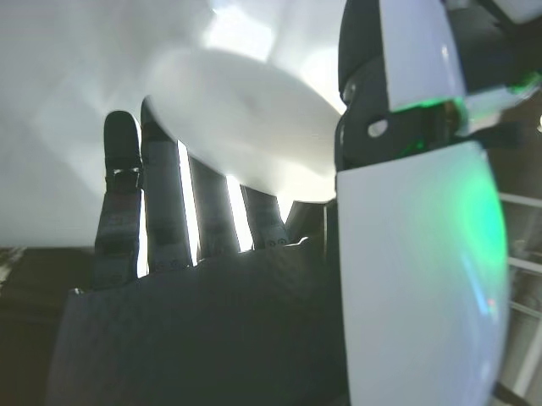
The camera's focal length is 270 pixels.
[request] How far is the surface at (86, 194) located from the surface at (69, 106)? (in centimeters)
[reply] ~10.9 centimeters
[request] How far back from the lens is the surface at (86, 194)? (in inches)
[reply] ~13.6 inches
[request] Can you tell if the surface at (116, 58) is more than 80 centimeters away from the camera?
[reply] no
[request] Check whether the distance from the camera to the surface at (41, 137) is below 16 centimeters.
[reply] no
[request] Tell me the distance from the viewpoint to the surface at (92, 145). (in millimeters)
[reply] ~334 millimeters
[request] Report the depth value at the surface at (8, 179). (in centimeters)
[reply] ~29.6 centimeters
